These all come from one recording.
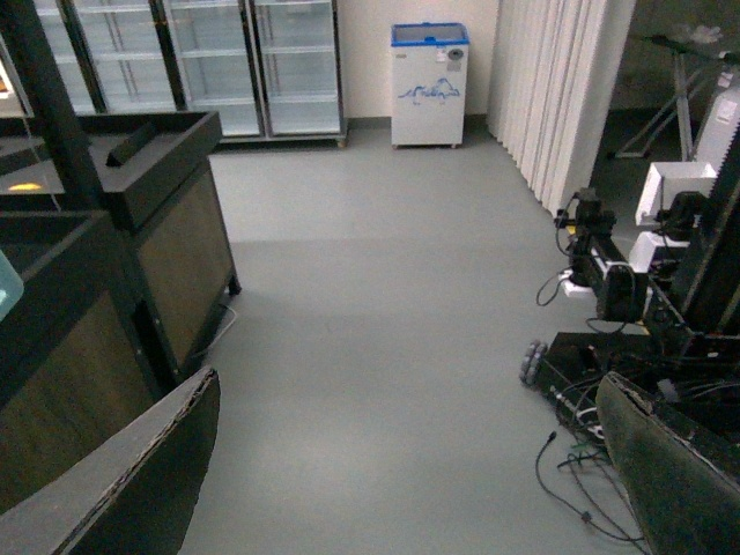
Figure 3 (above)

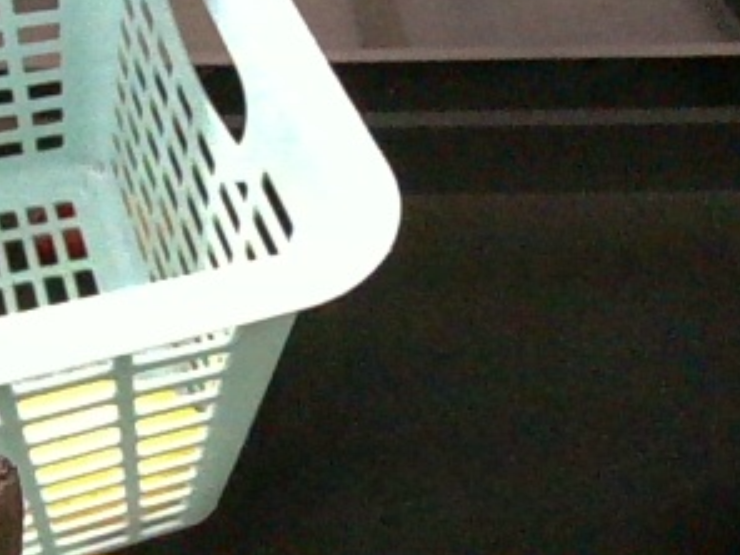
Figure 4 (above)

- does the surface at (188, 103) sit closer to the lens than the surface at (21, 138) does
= Yes
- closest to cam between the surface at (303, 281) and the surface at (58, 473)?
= surface at (303, 281)
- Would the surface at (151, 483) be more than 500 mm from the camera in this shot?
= No
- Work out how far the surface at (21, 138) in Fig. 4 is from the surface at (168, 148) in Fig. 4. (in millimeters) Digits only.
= 127
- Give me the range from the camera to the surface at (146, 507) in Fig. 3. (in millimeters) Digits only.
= 74
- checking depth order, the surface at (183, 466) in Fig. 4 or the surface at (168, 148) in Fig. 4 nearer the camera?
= surface at (183, 466) in Fig. 4
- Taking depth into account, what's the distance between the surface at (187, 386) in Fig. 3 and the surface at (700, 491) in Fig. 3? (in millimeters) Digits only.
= 91
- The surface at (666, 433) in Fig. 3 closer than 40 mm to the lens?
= No
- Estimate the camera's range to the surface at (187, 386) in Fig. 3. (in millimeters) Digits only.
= 89
